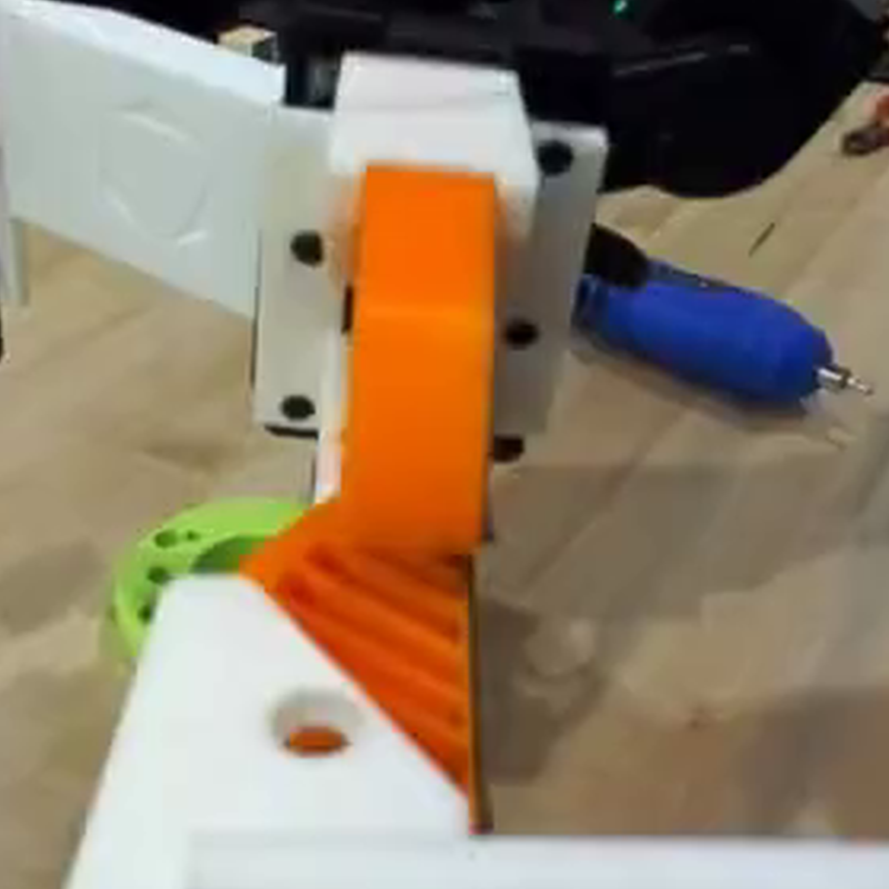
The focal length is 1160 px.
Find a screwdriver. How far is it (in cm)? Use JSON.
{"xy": [693, 323], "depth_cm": 52.2}
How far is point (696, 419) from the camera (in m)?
0.52
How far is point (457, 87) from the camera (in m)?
0.21
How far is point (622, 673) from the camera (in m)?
0.39
